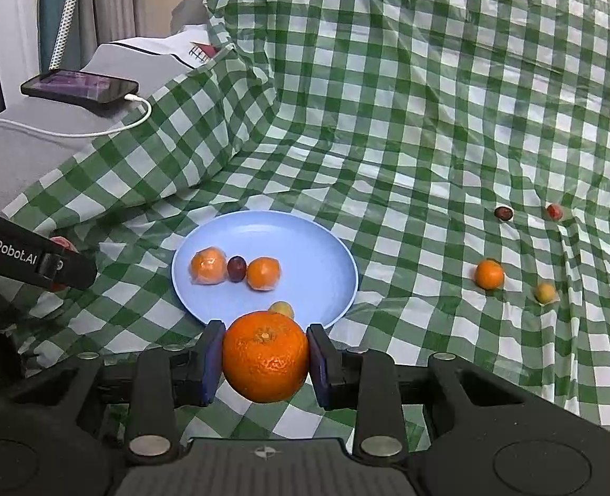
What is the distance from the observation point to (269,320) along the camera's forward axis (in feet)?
0.446

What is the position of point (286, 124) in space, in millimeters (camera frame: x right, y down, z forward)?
(-33, -236, 728)

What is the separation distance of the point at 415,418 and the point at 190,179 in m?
0.400

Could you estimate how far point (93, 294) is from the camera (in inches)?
14.85

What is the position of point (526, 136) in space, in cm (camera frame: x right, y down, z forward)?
(42.3, -20.4, 63.6)

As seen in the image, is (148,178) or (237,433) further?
(148,178)

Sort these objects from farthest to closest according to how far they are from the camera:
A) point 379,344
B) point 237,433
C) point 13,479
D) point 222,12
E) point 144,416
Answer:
point 222,12 > point 379,344 > point 237,433 > point 144,416 > point 13,479

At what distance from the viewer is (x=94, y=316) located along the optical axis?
1.159ft

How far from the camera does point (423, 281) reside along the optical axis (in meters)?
0.467

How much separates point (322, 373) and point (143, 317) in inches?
12.36

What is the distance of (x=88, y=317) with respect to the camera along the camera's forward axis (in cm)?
35.0

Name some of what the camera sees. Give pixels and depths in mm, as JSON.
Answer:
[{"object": "large round orange", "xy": [266, 357], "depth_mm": 123}]

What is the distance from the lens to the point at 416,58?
637 mm

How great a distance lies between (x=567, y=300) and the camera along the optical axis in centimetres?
44.8

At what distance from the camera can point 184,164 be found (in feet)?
1.633

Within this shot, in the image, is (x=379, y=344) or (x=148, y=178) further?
(x=148, y=178)

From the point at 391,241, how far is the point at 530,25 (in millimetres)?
508
